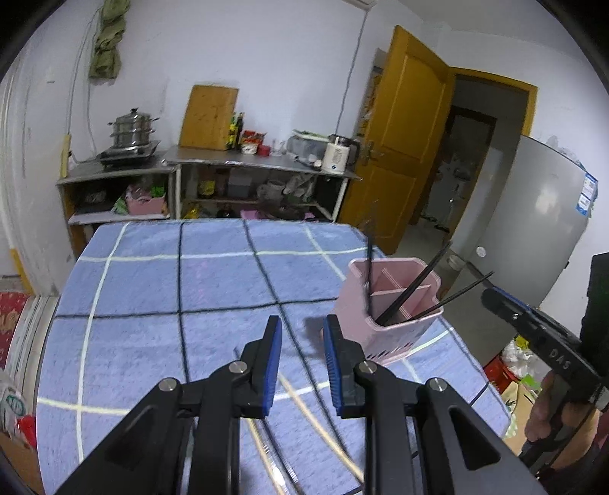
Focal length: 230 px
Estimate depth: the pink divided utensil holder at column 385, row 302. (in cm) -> 30.3 cm
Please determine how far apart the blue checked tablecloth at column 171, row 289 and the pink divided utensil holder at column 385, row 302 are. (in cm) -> 34.3 cm
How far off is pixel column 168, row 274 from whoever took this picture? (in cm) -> 38.4 cm
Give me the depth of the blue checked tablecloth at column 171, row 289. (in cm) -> 35.9 cm
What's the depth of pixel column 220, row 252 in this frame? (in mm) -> 477 mm
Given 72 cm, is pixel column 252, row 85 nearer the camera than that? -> No
